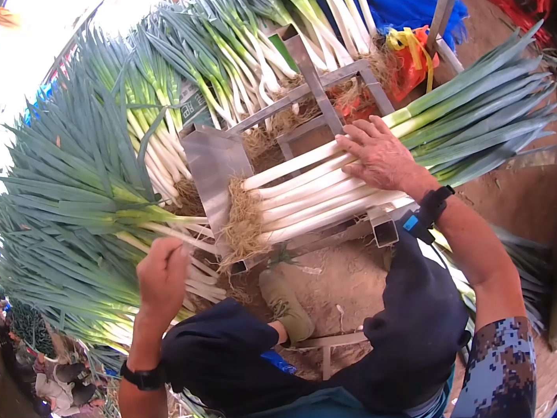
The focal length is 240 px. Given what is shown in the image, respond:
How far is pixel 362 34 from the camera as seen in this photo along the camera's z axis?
52.6 centimetres

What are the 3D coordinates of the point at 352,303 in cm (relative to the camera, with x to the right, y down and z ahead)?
(23.5, 28.8, 68.1)

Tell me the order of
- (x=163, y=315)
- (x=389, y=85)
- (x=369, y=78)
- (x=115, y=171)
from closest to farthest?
(x=163, y=315) < (x=369, y=78) < (x=389, y=85) < (x=115, y=171)

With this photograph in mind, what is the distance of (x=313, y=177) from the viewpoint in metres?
0.481

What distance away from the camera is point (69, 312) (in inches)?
24.73

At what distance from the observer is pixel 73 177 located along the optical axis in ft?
1.757

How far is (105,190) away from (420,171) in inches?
30.36

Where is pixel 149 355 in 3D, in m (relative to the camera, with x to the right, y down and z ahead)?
(-0.170, 0.204, 0.252)

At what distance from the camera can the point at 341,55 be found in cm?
56.3

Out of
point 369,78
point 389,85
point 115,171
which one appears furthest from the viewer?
point 115,171

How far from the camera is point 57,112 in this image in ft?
1.670

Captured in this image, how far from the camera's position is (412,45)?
0.447m

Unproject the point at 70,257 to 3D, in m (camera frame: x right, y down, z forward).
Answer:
(-0.683, 0.167, 0.570)

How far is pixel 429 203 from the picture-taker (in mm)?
324

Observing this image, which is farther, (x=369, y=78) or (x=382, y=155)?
(x=369, y=78)

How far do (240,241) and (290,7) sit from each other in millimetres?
834

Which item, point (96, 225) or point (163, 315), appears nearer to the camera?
point (163, 315)

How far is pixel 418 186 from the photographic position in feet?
1.114

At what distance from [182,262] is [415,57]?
693 mm

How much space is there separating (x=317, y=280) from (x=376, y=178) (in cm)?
41.9

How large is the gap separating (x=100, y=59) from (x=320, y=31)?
827 millimetres

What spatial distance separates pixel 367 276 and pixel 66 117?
3.695ft

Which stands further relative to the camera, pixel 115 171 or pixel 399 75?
pixel 115 171
